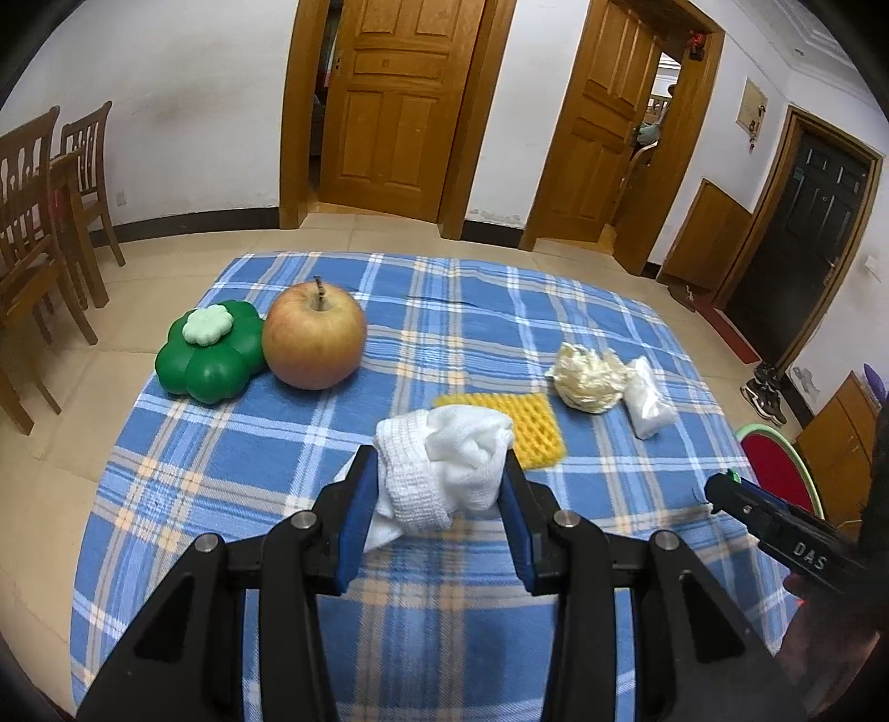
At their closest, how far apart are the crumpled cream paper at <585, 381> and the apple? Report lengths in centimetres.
13 centimetres

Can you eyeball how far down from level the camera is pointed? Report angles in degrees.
42°

